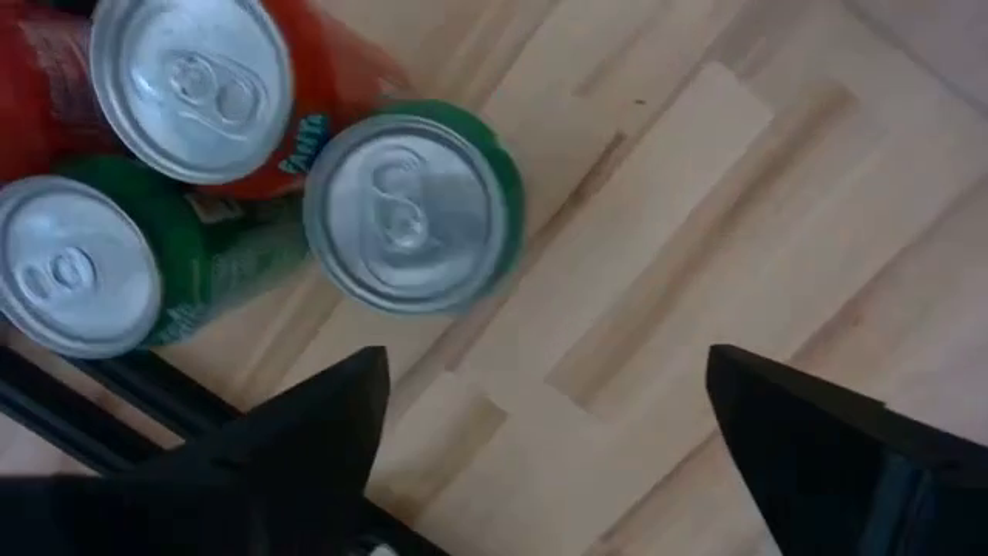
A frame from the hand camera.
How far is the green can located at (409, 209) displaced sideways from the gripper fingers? 3.4 centimeters to the left
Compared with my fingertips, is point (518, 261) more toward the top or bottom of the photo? top
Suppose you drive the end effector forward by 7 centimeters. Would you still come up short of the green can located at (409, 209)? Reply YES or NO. NO
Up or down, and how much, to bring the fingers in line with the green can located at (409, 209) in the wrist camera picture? 2.8 centimeters up
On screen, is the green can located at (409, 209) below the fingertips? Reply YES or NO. NO
